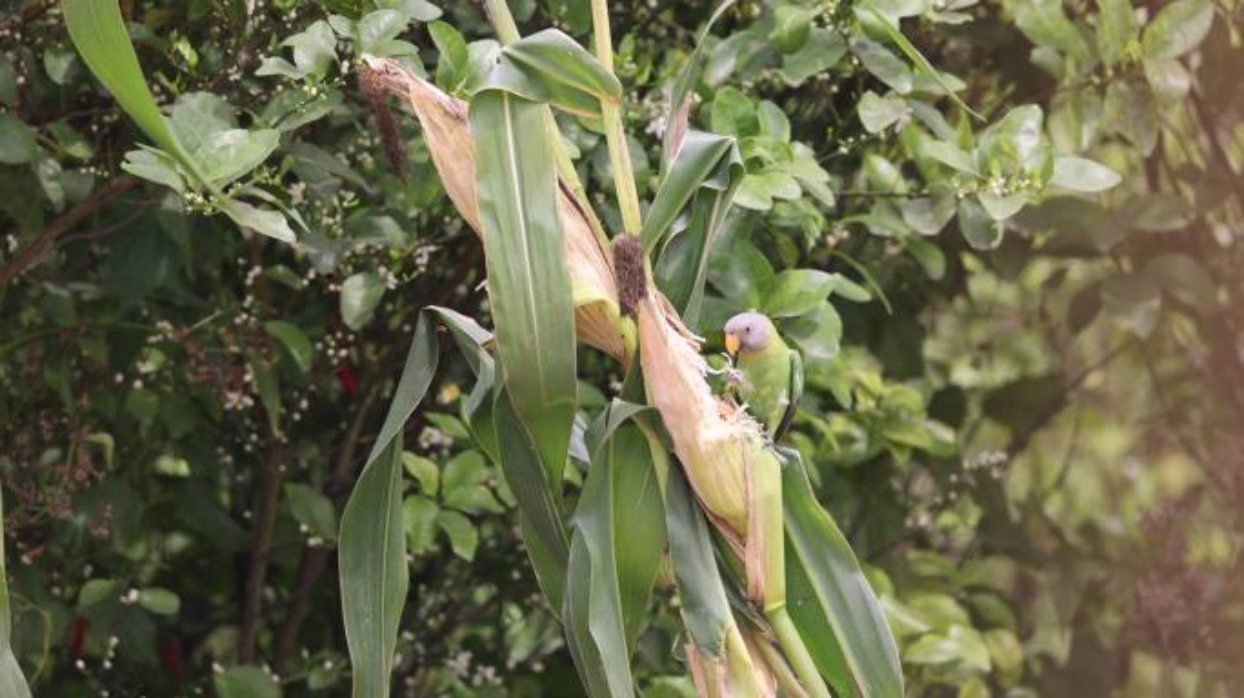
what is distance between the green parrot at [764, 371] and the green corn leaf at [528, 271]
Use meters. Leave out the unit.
0.31
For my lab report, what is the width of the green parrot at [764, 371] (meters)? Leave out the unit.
0.07
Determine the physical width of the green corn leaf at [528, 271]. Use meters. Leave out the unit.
0.07
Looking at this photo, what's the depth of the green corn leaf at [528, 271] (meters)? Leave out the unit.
2.47
